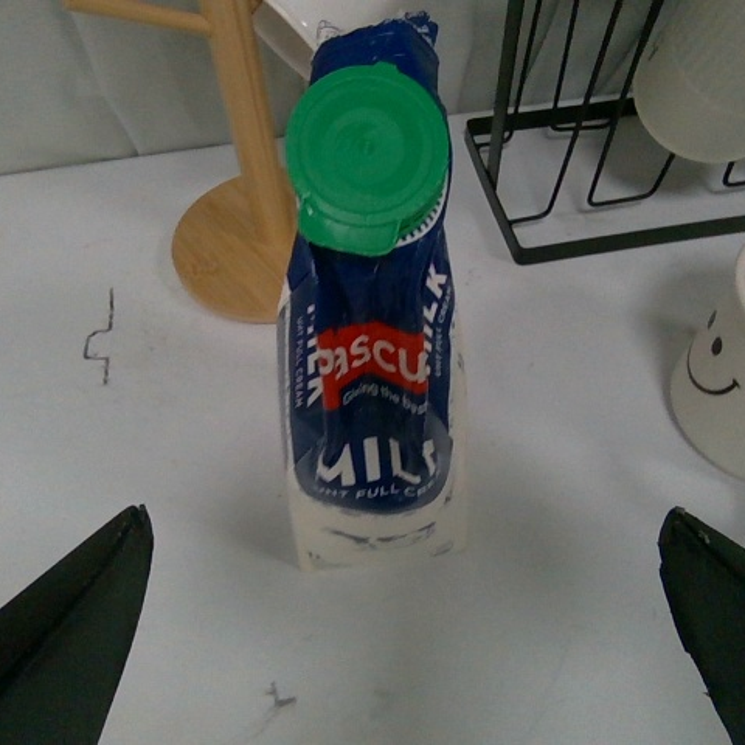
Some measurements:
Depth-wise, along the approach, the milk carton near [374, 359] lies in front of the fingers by 4.0 cm.
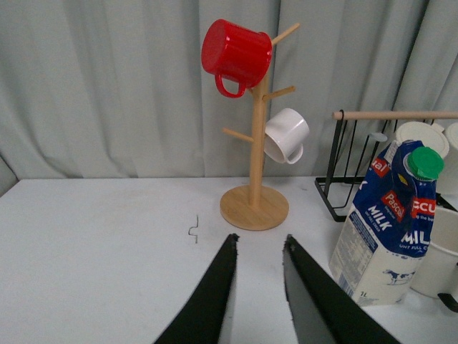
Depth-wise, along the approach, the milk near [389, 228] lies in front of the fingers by 15.5 cm.
